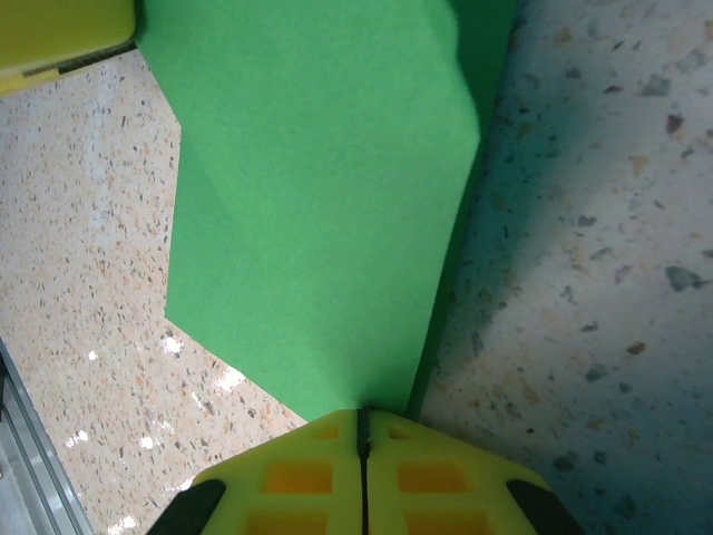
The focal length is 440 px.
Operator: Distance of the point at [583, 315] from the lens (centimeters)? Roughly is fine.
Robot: 7cm
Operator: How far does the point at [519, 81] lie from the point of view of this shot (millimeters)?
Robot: 71mm
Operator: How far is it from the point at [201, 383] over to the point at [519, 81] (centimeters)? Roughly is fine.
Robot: 12cm
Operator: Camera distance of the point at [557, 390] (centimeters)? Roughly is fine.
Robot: 7cm
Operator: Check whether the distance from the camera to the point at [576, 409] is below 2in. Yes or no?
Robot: No
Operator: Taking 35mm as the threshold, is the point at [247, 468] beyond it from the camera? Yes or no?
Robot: Yes
